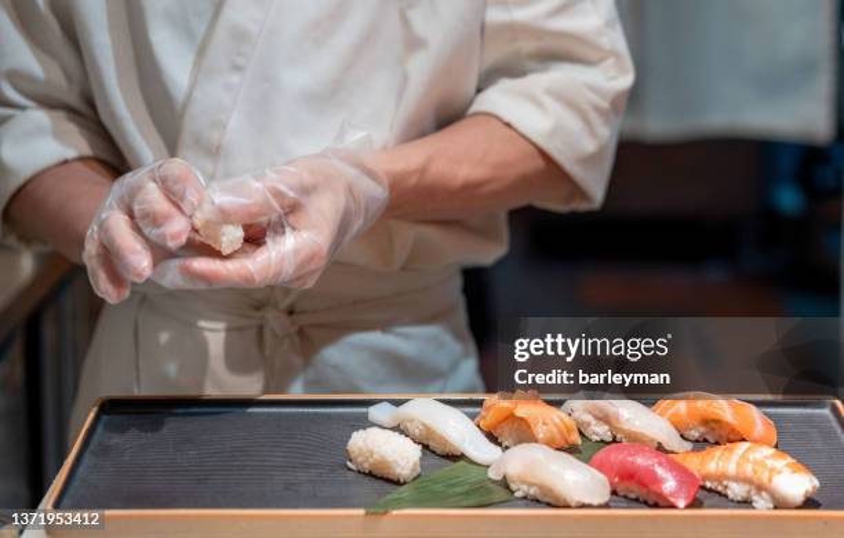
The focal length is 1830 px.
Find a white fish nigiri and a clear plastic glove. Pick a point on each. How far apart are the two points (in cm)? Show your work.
White fish nigiri: pixel (437, 428), depth ≈ 113.9 cm
Clear plastic glove: pixel (283, 224), depth ≈ 120.8 cm
Gap in the image plane ≈ 16.4 cm
Depth gap = 120.8 − 113.9 = 6.9 cm
Straight-line distance = √(gap in the image plane² + depth gap²) = √(16.4² + 6.9²) = 17.8 cm
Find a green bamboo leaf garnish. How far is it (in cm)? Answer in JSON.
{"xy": [446, 490], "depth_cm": 107.8}
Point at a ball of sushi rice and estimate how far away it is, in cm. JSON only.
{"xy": [384, 454], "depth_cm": 109.7}
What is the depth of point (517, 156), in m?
1.431
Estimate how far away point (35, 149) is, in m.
1.413
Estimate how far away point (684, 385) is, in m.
1.173
